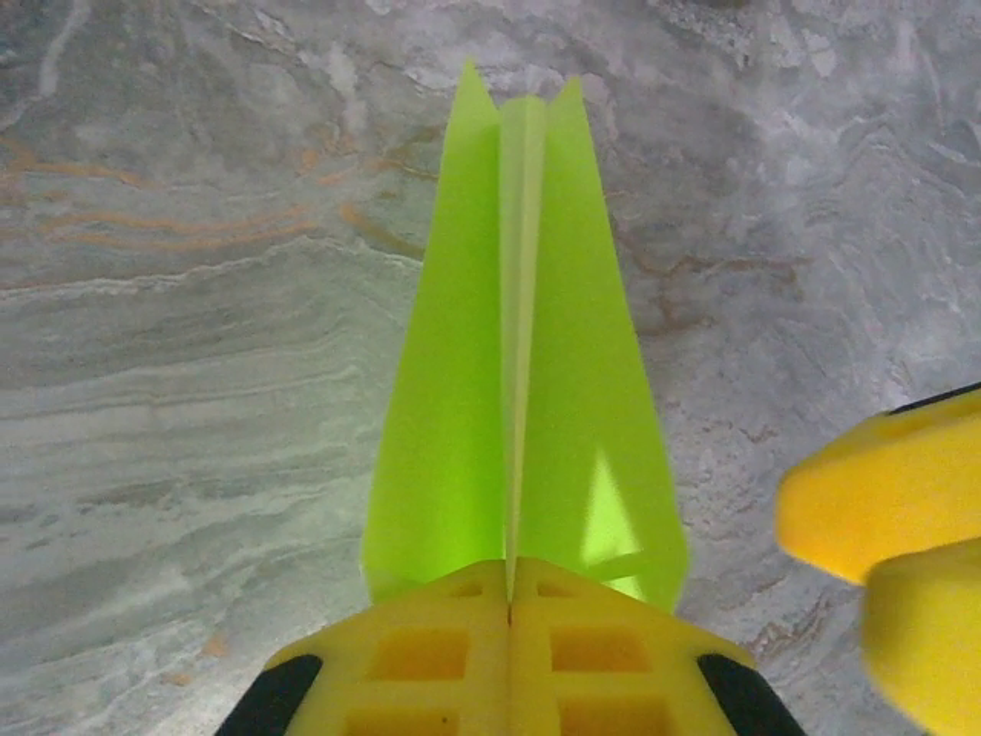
Q: What advance is still needed to bring the fingertips level with the paper at (540, 489) (cm)? Answer in JSON.
A: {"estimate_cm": 1.6}
Q: To get the tool pointing straight at the paper at (540, 489), which way do I go and by how much (cm)? Answer in JSON. Count left and up as positive.
A: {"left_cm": -0.6, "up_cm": 0.8}
